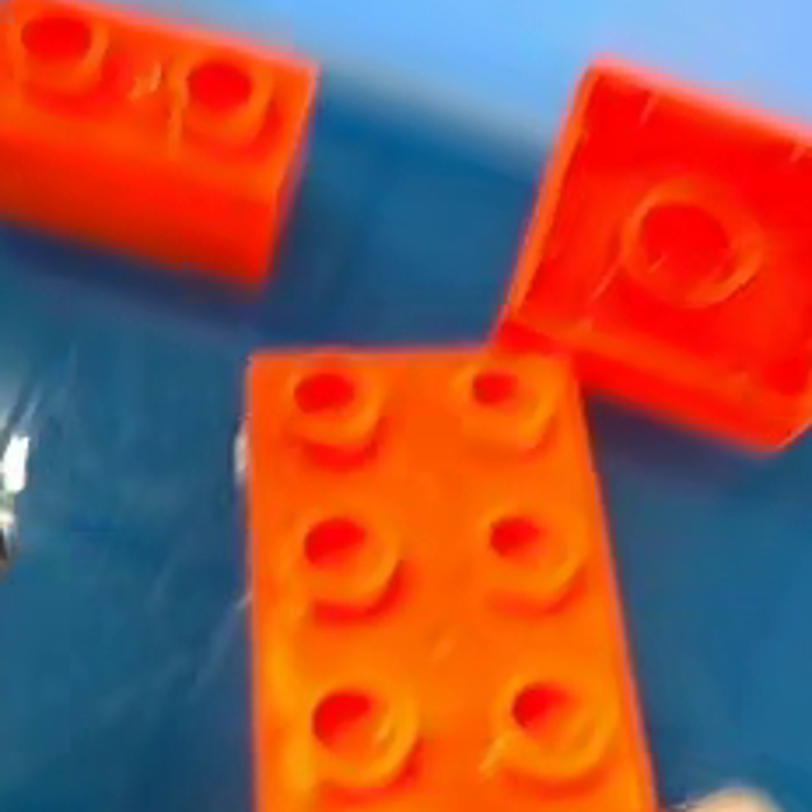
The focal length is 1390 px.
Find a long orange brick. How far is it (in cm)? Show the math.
Position in the image: (449, 722)
Endpoints: (254, 728), (626, 688)
Apparent span = √((626 − 254)² + (728 − 688)²) = 374 px
True span ≈ 3.2 cm
Depth = focal length × true span ÷ apparent span = 1390 × 3.2 ÷ 374 = 11.9 cm
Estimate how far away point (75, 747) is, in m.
0.139
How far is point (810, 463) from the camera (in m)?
0.156
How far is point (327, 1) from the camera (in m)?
0.167
